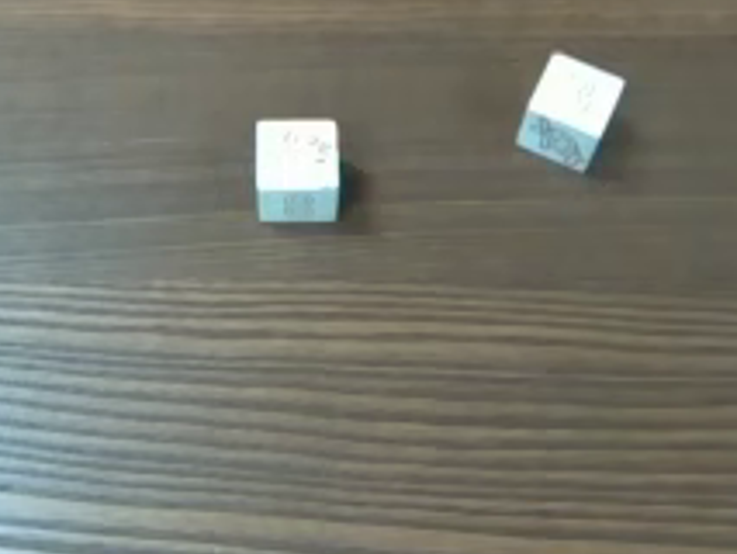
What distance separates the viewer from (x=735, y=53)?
19.01 inches

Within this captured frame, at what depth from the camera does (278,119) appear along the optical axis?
458 millimetres

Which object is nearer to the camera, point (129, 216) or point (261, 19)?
point (129, 216)

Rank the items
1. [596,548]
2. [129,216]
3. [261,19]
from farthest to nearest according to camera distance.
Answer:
[261,19] → [129,216] → [596,548]

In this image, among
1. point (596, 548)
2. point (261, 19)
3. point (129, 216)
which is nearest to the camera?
point (596, 548)

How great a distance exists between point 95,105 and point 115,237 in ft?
0.204

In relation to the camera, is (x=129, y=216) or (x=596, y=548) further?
(x=129, y=216)

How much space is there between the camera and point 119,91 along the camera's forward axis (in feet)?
1.512

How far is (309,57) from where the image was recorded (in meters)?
0.473

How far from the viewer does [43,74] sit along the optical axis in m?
0.463

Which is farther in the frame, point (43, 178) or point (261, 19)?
point (261, 19)

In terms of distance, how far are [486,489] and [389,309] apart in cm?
7.6

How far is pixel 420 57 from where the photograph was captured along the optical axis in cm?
47.5

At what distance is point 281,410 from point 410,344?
0.176 feet

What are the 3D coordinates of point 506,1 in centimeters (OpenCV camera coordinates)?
(6.0, -12.0, 48.9)

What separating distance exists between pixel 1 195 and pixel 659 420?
0.870 ft

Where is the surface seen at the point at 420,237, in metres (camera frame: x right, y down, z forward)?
(0.020, -0.016, 0.439)

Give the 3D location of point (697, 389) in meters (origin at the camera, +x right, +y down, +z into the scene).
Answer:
(0.120, 0.041, 0.419)

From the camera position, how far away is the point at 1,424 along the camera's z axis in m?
0.401

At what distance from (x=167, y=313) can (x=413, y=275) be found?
0.094 metres

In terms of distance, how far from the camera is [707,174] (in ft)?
1.498

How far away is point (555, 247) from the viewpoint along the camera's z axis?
0.440m

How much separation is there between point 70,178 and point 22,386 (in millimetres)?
87
